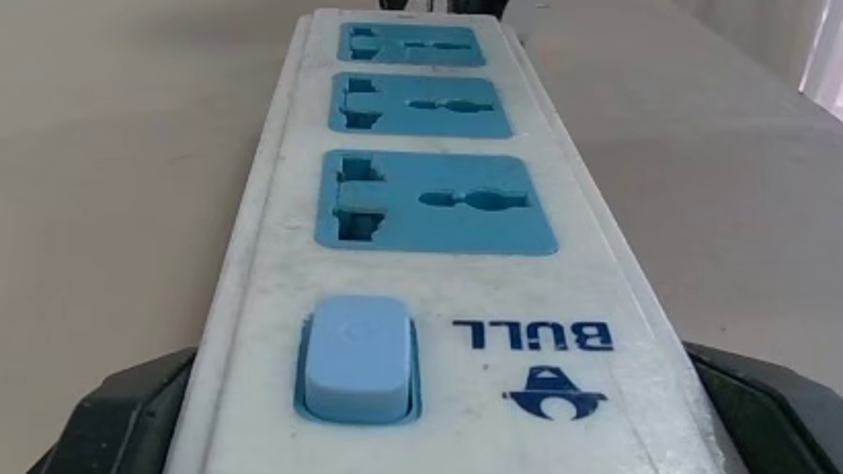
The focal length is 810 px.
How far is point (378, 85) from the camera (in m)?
0.169
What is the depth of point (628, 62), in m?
0.304
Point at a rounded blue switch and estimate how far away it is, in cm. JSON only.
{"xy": [357, 368], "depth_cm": 8.2}
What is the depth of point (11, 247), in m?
0.175
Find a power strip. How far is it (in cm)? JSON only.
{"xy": [452, 446], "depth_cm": 7.9}
